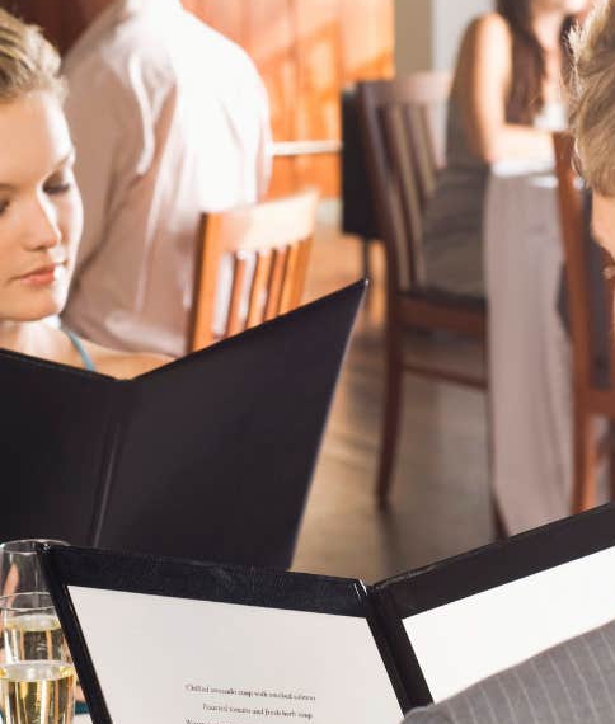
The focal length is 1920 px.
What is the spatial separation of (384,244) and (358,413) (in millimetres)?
1106

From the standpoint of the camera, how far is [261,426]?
1.48 meters

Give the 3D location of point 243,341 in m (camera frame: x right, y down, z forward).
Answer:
(-0.05, -0.02, 1.40)

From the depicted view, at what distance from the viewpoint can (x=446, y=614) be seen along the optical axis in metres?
0.96

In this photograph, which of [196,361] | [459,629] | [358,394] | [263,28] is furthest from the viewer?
[263,28]

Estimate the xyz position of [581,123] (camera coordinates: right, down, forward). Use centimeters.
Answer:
(11, -10, 80)

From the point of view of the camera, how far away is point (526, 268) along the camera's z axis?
13.9 feet

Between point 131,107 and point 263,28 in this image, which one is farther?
point 263,28

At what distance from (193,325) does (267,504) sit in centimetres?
180

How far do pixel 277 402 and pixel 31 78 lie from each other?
1.95 ft

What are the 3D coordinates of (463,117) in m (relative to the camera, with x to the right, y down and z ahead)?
(0.38, -0.60, 4.74)

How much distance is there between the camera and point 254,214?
334cm

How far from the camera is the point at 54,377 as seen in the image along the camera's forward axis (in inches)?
53.0

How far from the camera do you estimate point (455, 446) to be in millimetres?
5298

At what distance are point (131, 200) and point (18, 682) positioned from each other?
8.33 ft

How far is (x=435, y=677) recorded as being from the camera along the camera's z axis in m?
0.97

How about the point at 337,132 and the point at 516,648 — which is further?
the point at 337,132

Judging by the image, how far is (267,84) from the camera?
878cm

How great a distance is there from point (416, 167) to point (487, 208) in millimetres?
418

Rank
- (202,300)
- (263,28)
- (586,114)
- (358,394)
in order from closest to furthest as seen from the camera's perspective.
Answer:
(586,114), (202,300), (358,394), (263,28)

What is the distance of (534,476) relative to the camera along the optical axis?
4.32m

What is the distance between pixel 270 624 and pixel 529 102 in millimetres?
3969

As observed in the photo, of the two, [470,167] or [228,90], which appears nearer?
[228,90]
